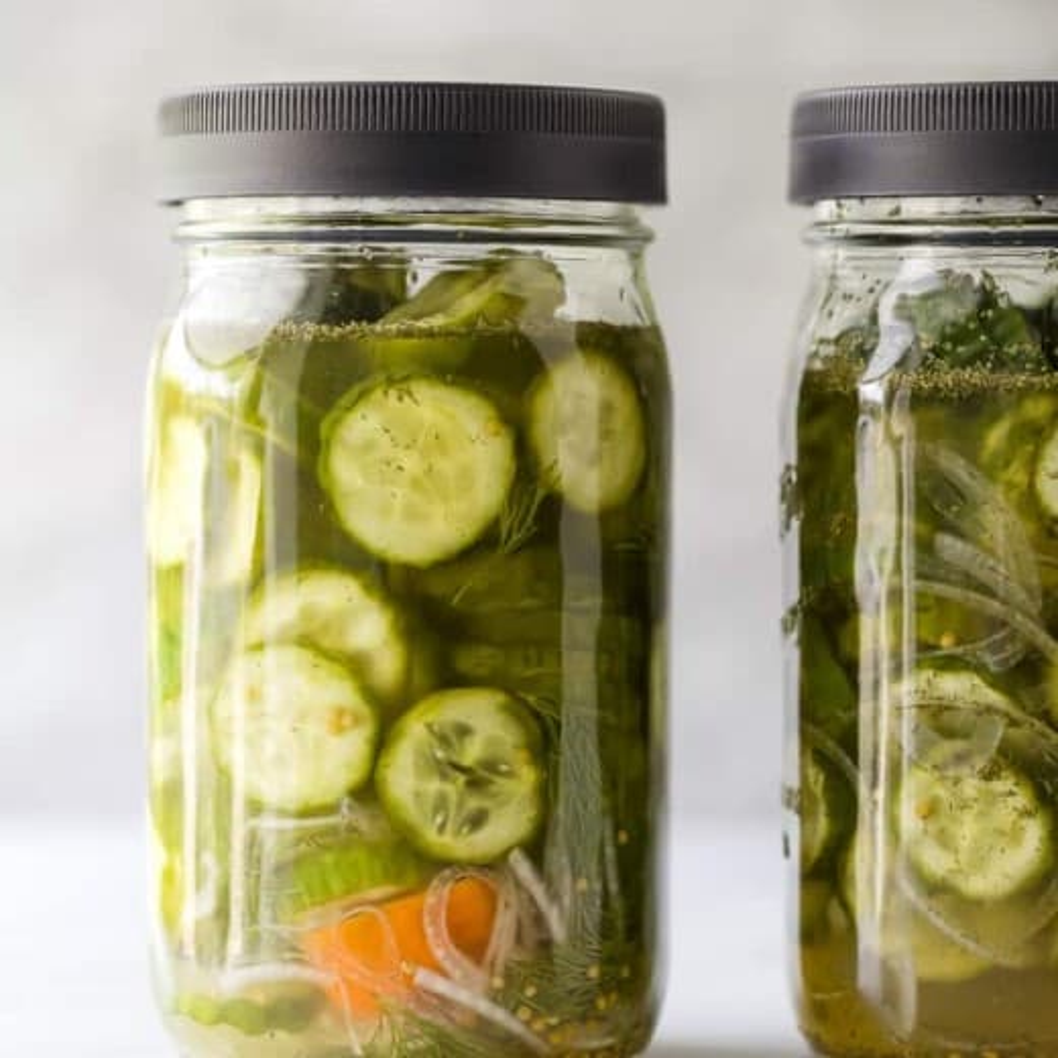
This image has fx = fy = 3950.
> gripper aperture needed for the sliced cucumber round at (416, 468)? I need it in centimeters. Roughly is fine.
Best guess: 4 centimeters.
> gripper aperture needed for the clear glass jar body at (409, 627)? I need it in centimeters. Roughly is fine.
Best guess: 10 centimeters.
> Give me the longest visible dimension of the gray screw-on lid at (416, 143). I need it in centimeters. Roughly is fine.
Probably 9 centimeters.
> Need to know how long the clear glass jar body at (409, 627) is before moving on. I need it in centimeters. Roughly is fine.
It's about 16 centimeters long.
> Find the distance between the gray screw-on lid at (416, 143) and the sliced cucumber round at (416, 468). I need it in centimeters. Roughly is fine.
Roughly 6 centimeters.
